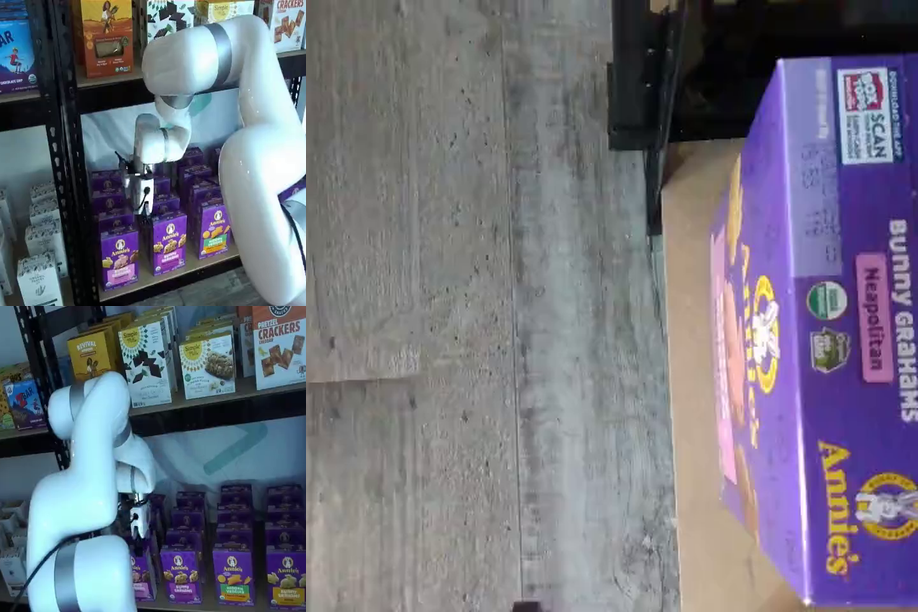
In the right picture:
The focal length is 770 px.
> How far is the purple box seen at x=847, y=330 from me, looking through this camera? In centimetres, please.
18.8 cm
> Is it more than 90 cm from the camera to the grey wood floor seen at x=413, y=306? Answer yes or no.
no
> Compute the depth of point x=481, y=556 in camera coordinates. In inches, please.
17.6 in
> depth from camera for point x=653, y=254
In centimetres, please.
47.1 cm
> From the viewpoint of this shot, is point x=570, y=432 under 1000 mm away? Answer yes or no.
yes
